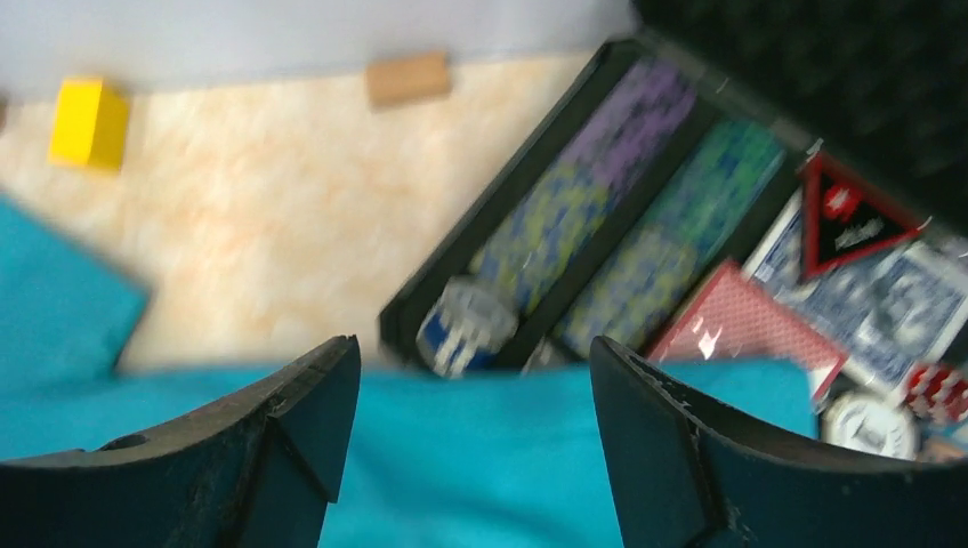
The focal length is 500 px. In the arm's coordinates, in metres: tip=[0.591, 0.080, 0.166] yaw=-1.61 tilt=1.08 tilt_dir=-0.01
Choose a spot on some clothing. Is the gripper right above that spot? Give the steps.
Clothing: at (457, 457)
Spot straight below the gripper: (483, 358)
Gap right in the picture ≈ -0.013 m
Gap up in the picture ≈ -0.045 m
Picture right, in the arm's axes = (cos(yaw), sin(yaw)) = (cos(-1.61), sin(-1.61)) = (-0.039, -0.999)
Picture up, in the arm's axes = (-sin(yaw), cos(yaw)) = (0.999, -0.039)
Move = gap right × picture right + gap up × picture up = -0.013 × (-0.039, -0.999) + (-0.045) × (0.999, -0.039) = (-0.044, 0.015) m
New position = tip + move = (0.591, 0.080) + (-0.044, 0.015) = (0.547, 0.095) m
Distance to move = √((-0.044)² + 0.015²) = 0.046 m
Lined up (within 0.02 m)? 0.046 ≥ 0.02, so no
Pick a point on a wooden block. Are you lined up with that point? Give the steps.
Wooden block: at (408, 78)
Spot straight below the gripper: (483, 358)
Gap right in the picture ≈ -0.049 m
Gap up in the picture ≈ 0.171 m
Picture right, in the arm's axes = (cos(yaw), sin(yaw)) = (cos(-1.61), sin(-1.61)) = (-0.039, -0.999)
Picture up, in the arm's axes = (-sin(yaw), cos(yaw)) = (0.999, -0.039)
Move = gap right × picture right + gap up × picture up = -0.049 × (-0.039, -0.999) + 0.171 × (0.999, -0.039) = (0.173, 0.042) m
New position = tip + move = (0.591, 0.080) + (0.173, 0.042) = (0.764, 0.122) m
Distance to move = √(0.173² + 0.042²) = 0.178 m
Lined up (within 0.02 m)? 0.178 ≥ 0.02, so no
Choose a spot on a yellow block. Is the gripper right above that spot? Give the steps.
Yellow block: at (89, 123)
Spot straight below the gripper: (483, 358)
Gap right in the picture ≈ -0.236 m
Gap up in the picture ≈ 0.138 m
Picture right, in the arm's axes = (cos(yaw), sin(yaw)) = (cos(-1.61), sin(-1.61)) = (-0.039, -0.999)
Picture up, in the arm's axes = (-sin(yaw), cos(yaw)) = (0.999, -0.039)
Move = gap right × picture right + gap up × picture up = -0.236 × (-0.039, -0.999) + 0.138 × (0.999, -0.039) = (0.147, 0.230) m
New position = tip + move = (0.591, 0.080) + (0.147, 0.230) = (0.738, 0.310) m
Distance to move = √(0.147² + 0.230²) = 0.273 m
Lined up (within 0.02 m)? 0.273 ≥ 0.02, so no
